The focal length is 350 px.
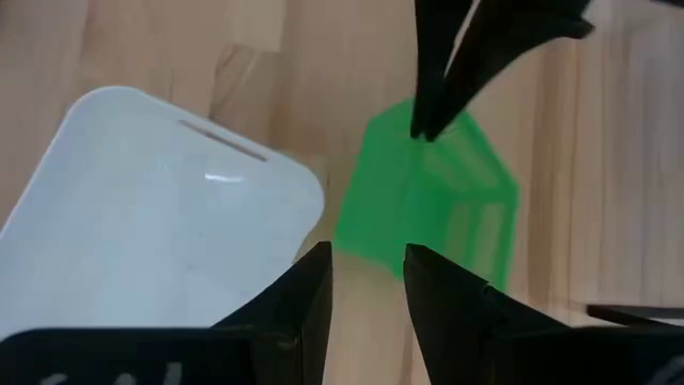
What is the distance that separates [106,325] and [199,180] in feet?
0.383

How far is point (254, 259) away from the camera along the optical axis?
0.860 ft

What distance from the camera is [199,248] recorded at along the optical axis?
25.3 centimetres

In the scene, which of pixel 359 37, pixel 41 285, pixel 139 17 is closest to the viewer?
pixel 41 285

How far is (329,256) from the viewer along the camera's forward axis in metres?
0.093

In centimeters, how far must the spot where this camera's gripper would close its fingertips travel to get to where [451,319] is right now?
3.9

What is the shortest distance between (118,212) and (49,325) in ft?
0.274

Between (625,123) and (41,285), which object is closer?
(41,285)

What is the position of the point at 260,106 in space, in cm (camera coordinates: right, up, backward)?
(-6.3, 6.9, -27.3)

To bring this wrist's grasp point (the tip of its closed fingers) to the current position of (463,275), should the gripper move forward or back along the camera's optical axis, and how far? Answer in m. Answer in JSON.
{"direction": "back", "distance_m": 0.028}

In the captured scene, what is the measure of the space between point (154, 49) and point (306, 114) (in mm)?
122

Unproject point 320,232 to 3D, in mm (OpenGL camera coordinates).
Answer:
(-16, -31, -277)

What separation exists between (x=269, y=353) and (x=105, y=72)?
0.283 meters

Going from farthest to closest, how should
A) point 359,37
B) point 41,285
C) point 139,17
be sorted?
point 359,37, point 139,17, point 41,285

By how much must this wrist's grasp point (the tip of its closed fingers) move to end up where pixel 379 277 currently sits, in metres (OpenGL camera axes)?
(0.022, -0.050, -0.178)

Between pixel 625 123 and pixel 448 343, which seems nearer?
pixel 448 343

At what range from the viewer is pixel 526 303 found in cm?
32.1

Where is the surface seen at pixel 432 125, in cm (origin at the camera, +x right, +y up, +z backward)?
(4.6, 3.4, -17.2)

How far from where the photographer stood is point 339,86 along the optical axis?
291mm

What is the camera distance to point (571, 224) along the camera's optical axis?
0.340 metres

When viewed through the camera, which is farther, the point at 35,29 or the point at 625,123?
the point at 625,123

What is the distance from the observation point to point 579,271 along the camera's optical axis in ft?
1.113

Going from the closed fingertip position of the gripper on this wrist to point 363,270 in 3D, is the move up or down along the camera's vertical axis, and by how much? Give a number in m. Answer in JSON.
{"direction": "down", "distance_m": 0.043}

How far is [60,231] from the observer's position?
9.13 inches

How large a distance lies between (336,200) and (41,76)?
225mm

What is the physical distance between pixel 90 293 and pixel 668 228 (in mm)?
546

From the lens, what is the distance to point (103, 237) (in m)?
0.238
